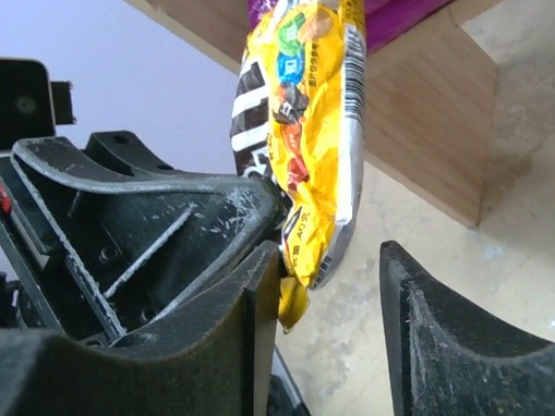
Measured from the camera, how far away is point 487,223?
412 millimetres

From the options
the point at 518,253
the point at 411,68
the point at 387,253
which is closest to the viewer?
the point at 387,253

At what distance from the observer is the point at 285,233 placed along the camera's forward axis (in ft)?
0.437

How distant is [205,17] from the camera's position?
1.022 ft

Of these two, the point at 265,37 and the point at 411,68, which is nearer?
the point at 265,37

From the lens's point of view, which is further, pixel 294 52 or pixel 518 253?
pixel 518 253

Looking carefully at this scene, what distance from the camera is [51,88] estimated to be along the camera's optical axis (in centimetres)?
24.4

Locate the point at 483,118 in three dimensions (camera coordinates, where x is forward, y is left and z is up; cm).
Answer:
(45.7, -20.9, 9.1)

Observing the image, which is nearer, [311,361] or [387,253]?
[387,253]

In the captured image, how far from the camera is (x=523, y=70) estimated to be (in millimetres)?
457

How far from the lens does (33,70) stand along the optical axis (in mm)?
235

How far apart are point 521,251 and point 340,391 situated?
234 mm

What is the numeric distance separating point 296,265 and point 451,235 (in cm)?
35.6

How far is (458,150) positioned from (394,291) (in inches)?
13.95

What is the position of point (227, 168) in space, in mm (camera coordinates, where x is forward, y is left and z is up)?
(675, 67, 56)

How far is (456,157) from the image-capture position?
1.392ft

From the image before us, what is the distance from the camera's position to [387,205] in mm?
554

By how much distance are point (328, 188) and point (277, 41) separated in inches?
1.88

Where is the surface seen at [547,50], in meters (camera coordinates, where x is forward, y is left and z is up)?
(0.440, -0.270, 0.158)

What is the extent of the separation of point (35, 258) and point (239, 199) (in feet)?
0.311

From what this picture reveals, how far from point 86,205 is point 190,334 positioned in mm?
133

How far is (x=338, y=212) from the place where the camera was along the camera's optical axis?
0.125 m

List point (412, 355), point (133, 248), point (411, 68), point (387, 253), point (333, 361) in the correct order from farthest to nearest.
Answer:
1. point (333, 361)
2. point (411, 68)
3. point (133, 248)
4. point (387, 253)
5. point (412, 355)
